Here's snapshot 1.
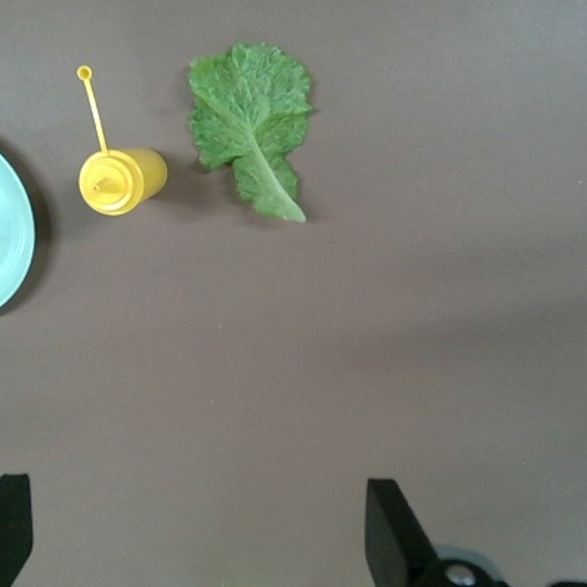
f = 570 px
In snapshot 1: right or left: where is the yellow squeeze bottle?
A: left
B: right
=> A
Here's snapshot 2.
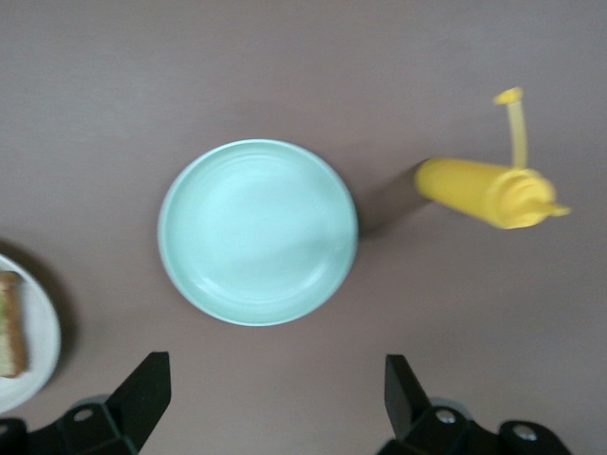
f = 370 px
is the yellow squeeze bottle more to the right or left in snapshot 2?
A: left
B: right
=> B
